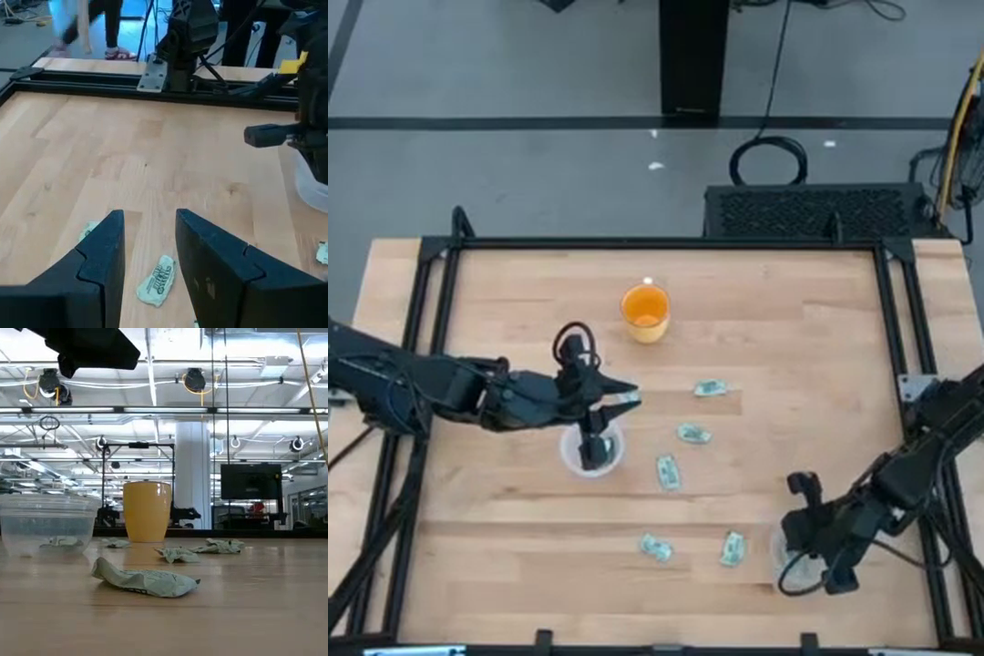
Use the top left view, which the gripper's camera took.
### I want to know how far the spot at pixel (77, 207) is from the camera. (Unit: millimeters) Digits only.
393

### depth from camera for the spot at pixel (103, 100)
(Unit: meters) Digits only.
0.60

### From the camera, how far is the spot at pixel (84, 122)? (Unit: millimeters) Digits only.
544

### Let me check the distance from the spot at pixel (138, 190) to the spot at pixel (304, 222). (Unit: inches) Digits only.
8

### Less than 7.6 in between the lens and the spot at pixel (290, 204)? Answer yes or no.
No.

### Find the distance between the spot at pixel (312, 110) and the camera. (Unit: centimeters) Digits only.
35

